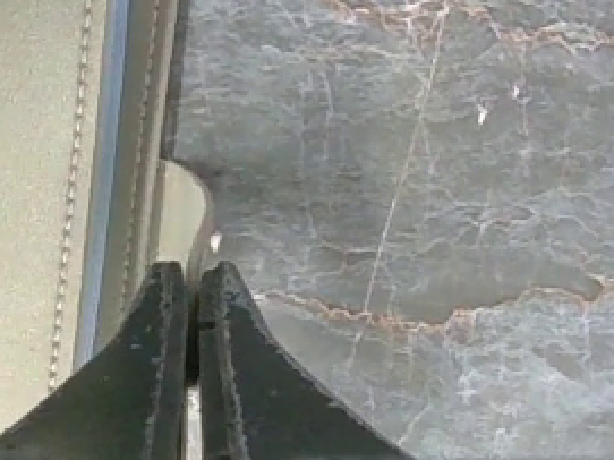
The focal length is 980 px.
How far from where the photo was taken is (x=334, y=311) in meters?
0.20

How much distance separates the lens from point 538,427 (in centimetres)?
21.0

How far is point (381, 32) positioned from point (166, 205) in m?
0.05

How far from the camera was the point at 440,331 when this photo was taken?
0.666ft

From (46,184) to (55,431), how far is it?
8.9 centimetres

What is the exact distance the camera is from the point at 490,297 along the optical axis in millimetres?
201

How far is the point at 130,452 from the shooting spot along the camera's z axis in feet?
0.26

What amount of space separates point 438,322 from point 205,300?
86 millimetres

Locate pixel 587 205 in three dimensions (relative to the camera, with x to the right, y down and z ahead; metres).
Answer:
(0.054, -0.005, 0.196)

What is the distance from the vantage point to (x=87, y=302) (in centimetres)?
17.3

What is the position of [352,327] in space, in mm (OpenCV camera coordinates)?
(9, 19, 202)

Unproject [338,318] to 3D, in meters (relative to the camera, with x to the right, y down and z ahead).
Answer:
(0.006, 0.018, 0.201)

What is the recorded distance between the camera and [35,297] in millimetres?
172

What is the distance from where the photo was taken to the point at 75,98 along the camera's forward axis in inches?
6.32

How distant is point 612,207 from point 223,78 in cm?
8.0

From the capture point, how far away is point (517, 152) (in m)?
0.19

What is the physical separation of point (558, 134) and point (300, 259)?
0.06 m
